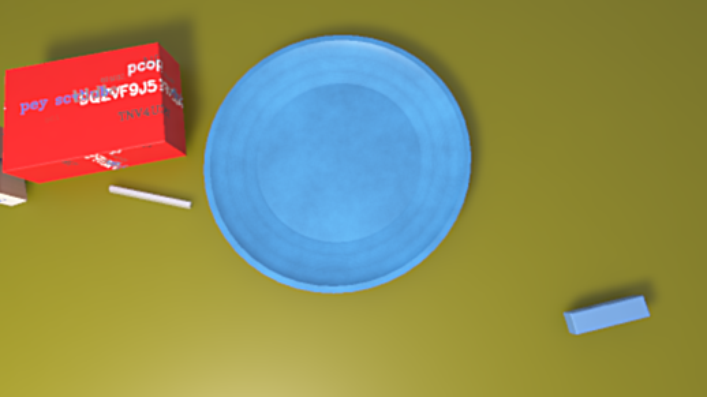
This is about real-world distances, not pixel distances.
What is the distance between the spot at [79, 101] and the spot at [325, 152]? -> Roughly 8.1 inches
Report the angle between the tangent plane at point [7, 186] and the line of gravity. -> Roughly 0°
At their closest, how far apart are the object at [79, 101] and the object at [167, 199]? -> Roughly 0.6 inches
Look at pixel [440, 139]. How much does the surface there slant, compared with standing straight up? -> Roughly 71°
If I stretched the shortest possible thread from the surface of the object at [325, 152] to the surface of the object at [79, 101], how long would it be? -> Roughly 0.9 inches
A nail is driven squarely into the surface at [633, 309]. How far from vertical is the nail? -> Roughly 0°
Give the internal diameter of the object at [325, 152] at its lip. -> Roughly 8.6 inches
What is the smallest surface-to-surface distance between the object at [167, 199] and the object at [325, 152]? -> Roughly 0.9 inches
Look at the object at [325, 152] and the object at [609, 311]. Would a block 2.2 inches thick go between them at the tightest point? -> Yes
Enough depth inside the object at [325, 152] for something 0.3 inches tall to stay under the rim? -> Yes
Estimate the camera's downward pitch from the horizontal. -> Roughly 78°
